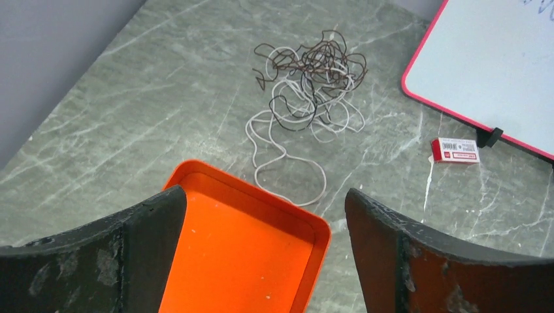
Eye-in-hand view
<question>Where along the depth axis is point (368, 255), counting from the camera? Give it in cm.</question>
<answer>11.2</answer>
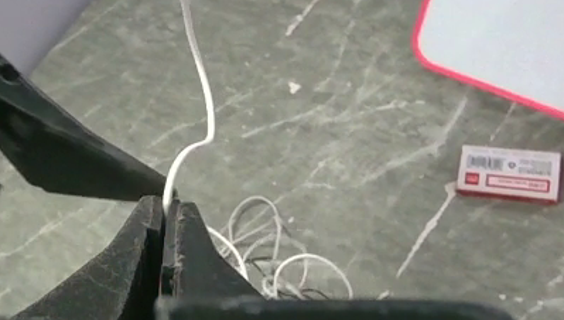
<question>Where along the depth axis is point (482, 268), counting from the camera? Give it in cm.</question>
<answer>48.4</answer>
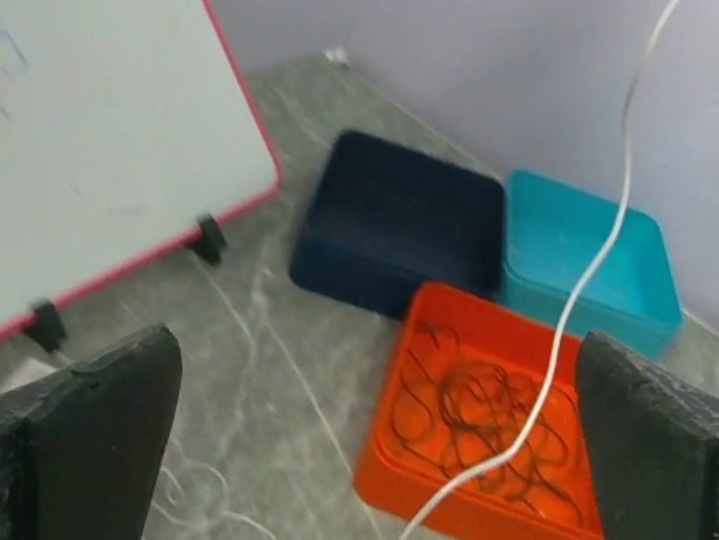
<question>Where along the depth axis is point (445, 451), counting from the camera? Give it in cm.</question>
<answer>54.7</answer>
